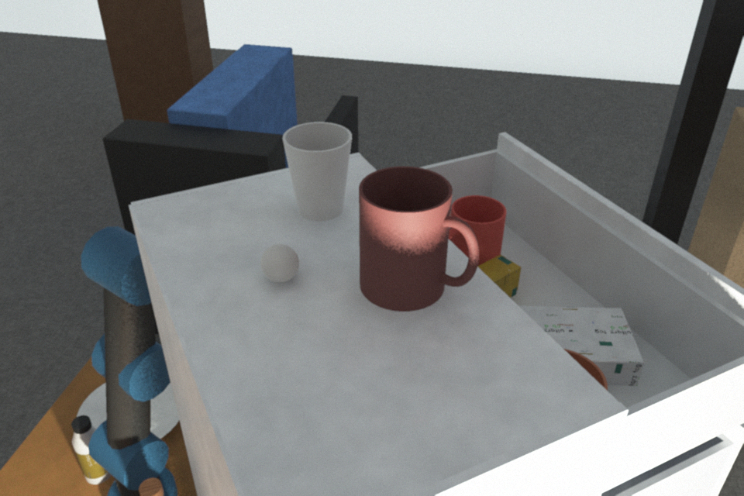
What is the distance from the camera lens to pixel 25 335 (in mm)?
2740

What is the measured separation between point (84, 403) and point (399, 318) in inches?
36.21

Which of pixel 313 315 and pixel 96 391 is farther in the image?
pixel 96 391

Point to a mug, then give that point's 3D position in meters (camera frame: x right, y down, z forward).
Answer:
(408, 238), at (0.034, -0.009, 0.616)

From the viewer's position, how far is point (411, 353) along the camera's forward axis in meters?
0.617

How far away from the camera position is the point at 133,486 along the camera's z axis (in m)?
1.057

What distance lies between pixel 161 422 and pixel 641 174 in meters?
3.328

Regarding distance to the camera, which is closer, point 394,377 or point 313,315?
point 394,377

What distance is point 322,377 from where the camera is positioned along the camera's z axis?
0.591 meters

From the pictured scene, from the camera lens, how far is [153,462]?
107.6 centimetres

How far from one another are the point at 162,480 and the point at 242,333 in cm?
65.8

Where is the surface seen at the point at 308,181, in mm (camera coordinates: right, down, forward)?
(-73, -75, 765)

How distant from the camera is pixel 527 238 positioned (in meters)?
1.017

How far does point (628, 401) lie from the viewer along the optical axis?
2.493 ft

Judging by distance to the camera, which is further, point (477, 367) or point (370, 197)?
point (370, 197)

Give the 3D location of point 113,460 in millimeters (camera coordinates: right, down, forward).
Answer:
(-401, 330, 1044)

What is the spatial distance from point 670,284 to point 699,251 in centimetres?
161.5

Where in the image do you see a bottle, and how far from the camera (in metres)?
[81, 449], 1.142 metres

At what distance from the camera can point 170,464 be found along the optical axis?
1.230 meters
